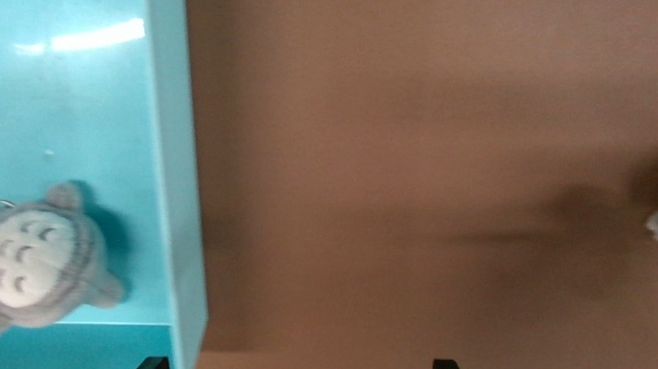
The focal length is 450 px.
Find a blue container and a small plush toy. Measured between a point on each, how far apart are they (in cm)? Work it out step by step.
Blue container: pixel (74, 79), depth ~ 31.8 cm
Small plush toy: pixel (36, 256), depth ~ 29.8 cm
Difference across the image ~ 12.7 cm
Depth difference = 31.8 - 29.8 = 2.0 cm
Total distance = sqrt(difference across the image**2 + depth difference**2) = sqrt(12.7**2 + 2.0**2) = 12.9 cm
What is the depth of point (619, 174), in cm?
35.4
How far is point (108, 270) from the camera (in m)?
0.369
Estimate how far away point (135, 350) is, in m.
0.360
